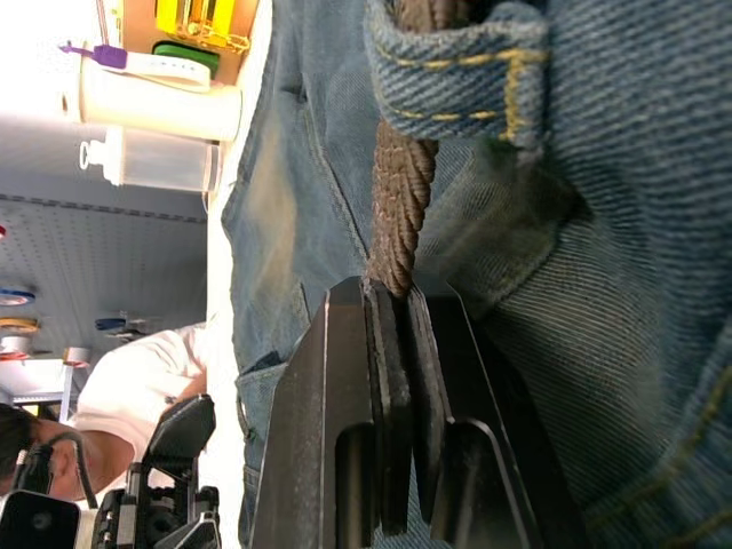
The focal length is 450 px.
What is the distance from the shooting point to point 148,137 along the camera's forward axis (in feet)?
1.722

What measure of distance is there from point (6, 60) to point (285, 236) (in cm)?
61.5

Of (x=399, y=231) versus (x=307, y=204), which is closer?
(x=399, y=231)

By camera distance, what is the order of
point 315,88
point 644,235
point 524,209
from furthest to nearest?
point 315,88, point 524,209, point 644,235

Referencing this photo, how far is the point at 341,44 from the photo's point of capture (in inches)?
7.24

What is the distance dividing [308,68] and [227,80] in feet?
1.208

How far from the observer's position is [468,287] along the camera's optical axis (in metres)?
0.104

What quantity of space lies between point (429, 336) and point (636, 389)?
3.5 centimetres

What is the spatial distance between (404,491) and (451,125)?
0.169ft

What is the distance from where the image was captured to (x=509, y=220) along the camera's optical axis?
0.305ft

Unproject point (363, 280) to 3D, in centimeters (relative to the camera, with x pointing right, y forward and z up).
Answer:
(-0.1, 8.1, -0.2)

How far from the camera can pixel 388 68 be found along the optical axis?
6.0 centimetres

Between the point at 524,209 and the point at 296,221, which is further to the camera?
the point at 296,221

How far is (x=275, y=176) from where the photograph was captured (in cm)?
30.4

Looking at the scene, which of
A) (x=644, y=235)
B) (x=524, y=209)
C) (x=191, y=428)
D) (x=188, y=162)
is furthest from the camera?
(x=188, y=162)

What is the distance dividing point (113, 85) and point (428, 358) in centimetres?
52.6

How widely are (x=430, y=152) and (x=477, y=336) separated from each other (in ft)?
0.094

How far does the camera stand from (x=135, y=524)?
237 mm

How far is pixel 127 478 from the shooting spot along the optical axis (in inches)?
10.28

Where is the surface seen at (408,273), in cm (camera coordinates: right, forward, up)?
(0.7, 7.8, -0.1)

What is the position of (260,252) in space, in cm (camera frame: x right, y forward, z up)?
(-8.3, 35.2, 1.3)

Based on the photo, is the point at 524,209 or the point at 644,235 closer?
the point at 644,235

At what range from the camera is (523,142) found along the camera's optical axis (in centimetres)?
5.9
